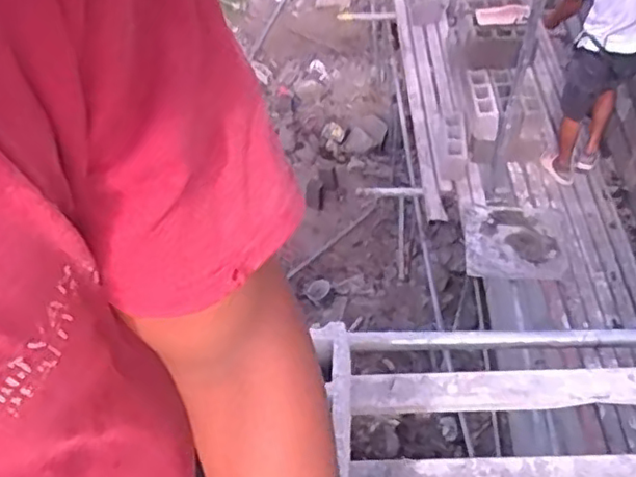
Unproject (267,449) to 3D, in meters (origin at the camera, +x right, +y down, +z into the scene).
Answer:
(-0.027, 0.119, 0.363)

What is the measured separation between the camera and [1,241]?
20.3 centimetres

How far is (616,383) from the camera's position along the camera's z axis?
1.417 meters

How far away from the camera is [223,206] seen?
29.0 cm

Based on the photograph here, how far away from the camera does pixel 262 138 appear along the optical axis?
11.64 inches

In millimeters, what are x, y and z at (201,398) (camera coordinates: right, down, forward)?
(-64, 92, 375)

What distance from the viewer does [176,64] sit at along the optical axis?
24.2 centimetres

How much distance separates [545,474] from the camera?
1306mm

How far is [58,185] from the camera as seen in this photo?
221 millimetres

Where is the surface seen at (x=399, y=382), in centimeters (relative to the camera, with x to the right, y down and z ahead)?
(18.6, 32.7, 143.2)

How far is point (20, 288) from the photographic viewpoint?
0.710ft

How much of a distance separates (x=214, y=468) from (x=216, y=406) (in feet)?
0.156

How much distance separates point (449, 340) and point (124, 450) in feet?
4.514

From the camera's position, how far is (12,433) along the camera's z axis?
24.8cm
